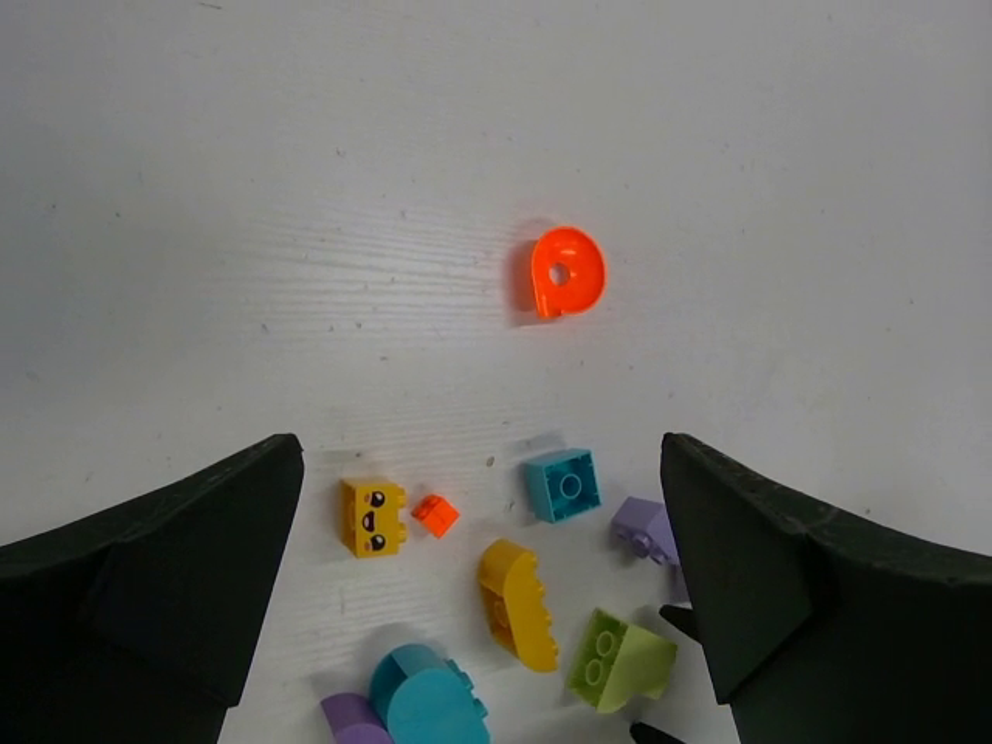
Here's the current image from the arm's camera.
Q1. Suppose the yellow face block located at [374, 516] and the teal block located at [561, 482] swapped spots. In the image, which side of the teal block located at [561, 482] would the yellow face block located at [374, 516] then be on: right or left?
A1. right

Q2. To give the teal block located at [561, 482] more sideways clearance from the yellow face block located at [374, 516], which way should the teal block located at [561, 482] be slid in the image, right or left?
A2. right

